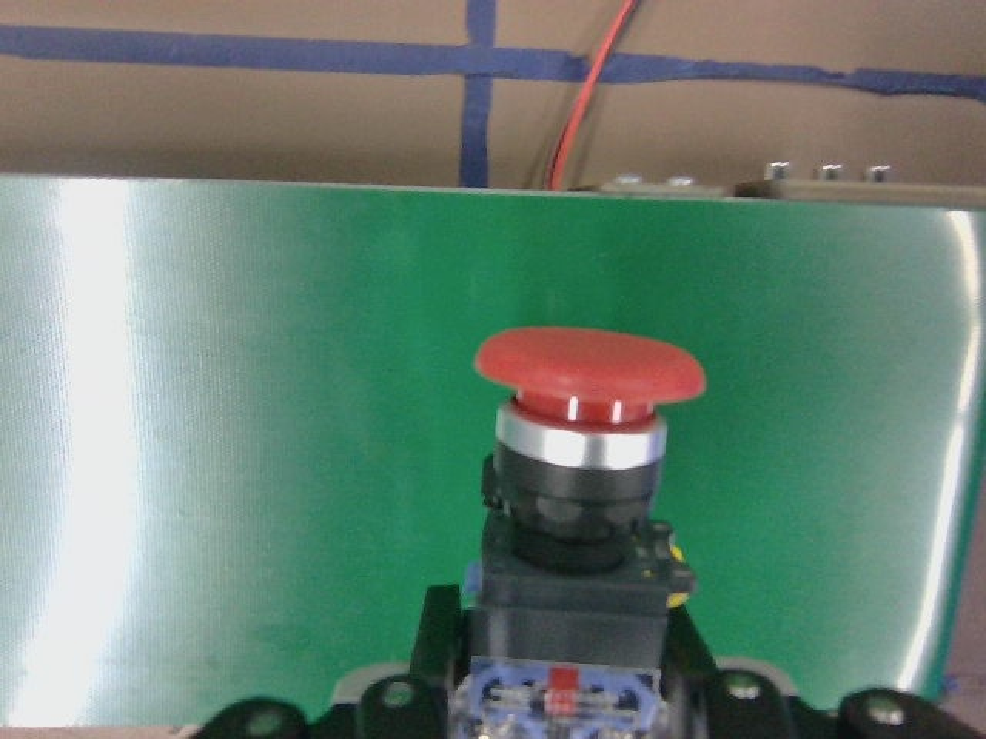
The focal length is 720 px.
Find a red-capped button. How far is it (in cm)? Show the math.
Position in the image: (576, 376)
Edge pixels: (476, 369), (705, 383)
Size in the image = √((705 − 476)² + (383 − 369)²) = 229 px
Actual size ≈ 4.3 cm
Distance = focal length × actual size ÷ size in the image = 720 × 4.3 ÷ 229 = 13.5 cm
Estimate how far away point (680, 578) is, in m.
0.13
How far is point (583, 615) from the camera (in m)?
0.13
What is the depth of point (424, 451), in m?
0.20
